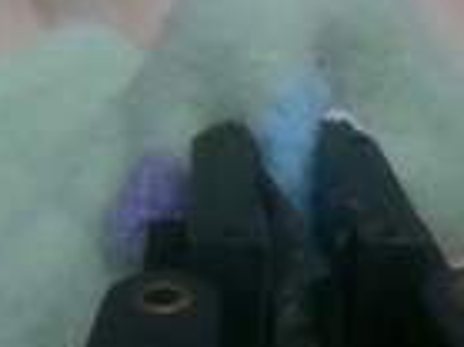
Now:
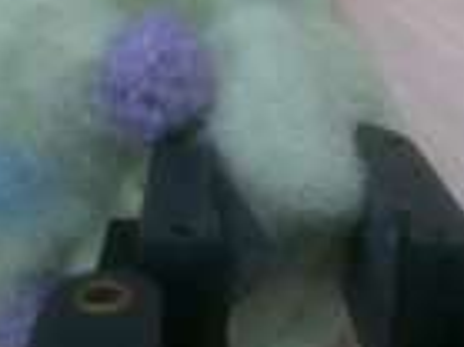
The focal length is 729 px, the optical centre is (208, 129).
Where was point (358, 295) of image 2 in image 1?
on the gripper
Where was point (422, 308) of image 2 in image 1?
on the gripper
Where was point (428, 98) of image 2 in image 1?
hidden
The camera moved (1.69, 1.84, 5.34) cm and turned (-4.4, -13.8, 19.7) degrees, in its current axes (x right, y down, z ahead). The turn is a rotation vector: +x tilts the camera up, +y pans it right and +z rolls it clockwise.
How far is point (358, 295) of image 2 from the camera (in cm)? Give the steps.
In image 1: it moves with the camera, so can't triangulate
Depth: about 8.4 cm
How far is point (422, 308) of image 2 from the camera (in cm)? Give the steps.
In image 1: it moves with the camera, so can't triangulate
Depth: about 7.1 cm
